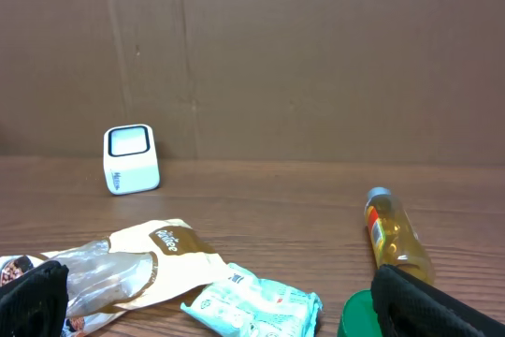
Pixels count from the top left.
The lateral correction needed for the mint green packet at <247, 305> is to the right.
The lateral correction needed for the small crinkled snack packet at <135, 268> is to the left.
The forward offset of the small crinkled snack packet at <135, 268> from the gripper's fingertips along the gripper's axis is seventeen centimetres.
